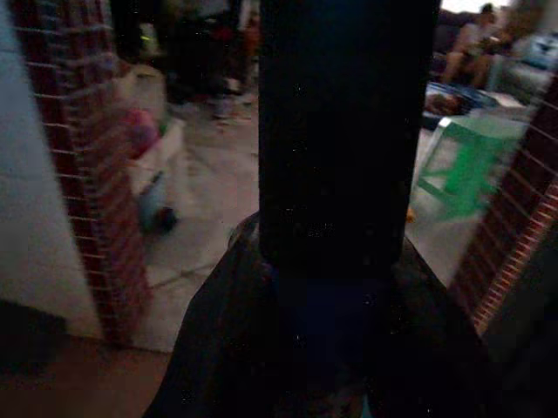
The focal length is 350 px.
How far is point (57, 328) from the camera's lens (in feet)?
2.885

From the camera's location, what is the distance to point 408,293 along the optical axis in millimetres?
64

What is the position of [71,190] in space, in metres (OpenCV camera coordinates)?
(-0.390, -0.025, 0.665)

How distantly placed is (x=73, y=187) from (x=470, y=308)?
916mm

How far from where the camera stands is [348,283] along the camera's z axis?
2.48 inches

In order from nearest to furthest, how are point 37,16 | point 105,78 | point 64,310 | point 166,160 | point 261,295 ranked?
point 261,295 → point 37,16 → point 105,78 → point 64,310 → point 166,160

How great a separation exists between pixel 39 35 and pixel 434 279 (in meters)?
0.654

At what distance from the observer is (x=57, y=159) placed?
2.080 feet

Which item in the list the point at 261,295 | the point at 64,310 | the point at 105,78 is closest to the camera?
the point at 261,295

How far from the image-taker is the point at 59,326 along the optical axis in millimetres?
883

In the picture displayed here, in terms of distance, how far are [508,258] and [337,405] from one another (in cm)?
83.1

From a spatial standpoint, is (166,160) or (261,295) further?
(166,160)

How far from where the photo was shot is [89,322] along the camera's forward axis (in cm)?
88.1

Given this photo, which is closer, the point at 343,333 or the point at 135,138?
the point at 343,333

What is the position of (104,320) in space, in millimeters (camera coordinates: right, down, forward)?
(-422, 282, 856)

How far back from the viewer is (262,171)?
0.061 metres

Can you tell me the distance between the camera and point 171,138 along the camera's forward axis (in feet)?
3.787

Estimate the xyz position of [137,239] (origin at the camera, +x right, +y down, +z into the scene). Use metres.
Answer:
(-0.359, 0.092, 0.901)

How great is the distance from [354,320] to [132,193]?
2.805 ft

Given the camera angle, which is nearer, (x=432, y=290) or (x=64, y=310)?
(x=432, y=290)

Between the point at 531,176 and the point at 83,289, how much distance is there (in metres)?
1.003

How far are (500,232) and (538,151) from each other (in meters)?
0.187

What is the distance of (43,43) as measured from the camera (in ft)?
1.743
